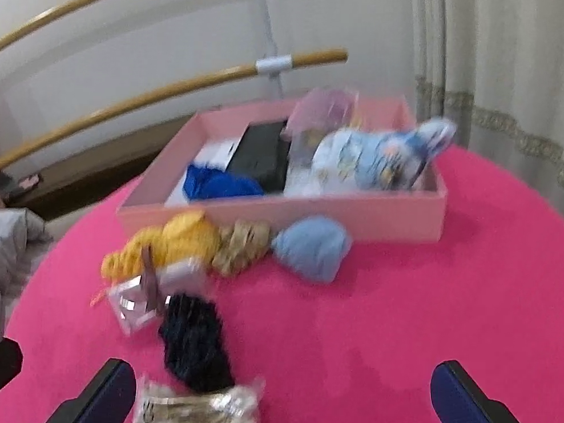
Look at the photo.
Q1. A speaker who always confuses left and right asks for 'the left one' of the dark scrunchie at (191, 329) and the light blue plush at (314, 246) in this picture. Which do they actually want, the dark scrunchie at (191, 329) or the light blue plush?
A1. the light blue plush

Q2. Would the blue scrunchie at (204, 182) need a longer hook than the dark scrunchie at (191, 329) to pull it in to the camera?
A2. yes

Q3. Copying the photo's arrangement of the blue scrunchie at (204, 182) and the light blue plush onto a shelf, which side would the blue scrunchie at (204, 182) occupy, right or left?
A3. left

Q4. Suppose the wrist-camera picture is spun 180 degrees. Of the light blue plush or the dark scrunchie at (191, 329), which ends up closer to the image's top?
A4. the dark scrunchie

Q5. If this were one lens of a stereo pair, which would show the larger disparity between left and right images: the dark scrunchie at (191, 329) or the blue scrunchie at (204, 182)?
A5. the dark scrunchie

